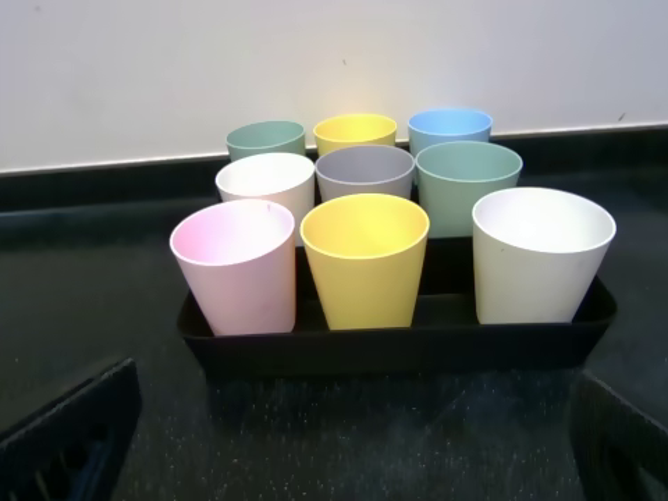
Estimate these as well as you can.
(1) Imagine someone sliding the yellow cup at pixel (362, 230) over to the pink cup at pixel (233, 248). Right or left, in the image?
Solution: Left.
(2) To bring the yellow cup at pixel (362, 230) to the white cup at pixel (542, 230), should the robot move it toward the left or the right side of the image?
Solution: Right.
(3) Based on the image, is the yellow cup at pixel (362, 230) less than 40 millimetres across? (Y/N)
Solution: N.
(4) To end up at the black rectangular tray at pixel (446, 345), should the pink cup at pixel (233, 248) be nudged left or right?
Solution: Right.
